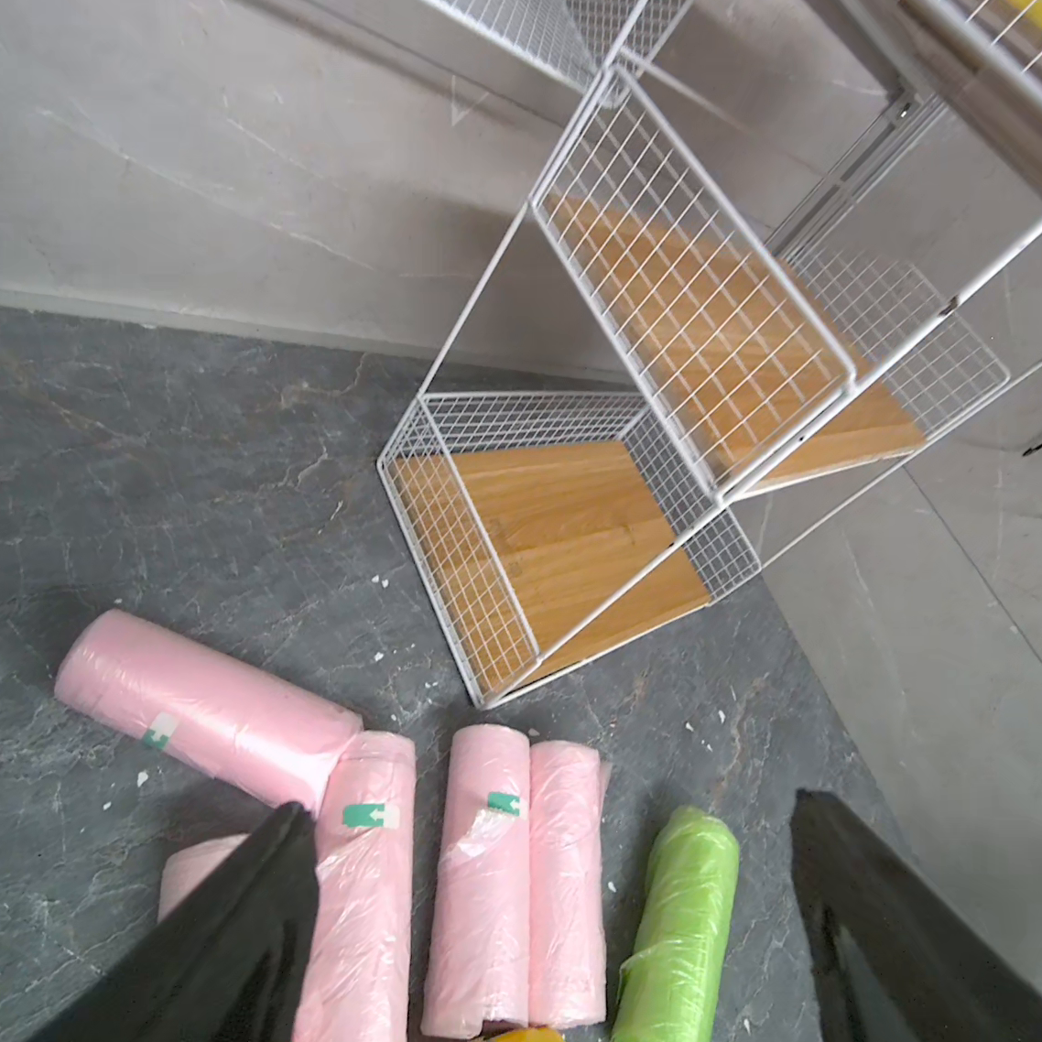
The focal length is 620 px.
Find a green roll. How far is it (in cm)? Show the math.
Pixel: (672, 971)
Opposite edges: (637, 932), (726, 946)
Apparent size = sqrt((726 - 637)^2 + (946 - 932)^2) = 90 px
Physical size ≈ 5.4 cm
Distance from the camera = focal length * physical size / apparent size = 620 * 5.4 / 90 = 37.2 cm
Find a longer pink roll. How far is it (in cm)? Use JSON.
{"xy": [569, 948], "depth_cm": 32.7}
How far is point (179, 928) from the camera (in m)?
0.07
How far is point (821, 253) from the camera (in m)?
0.73
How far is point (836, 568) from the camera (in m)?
0.73
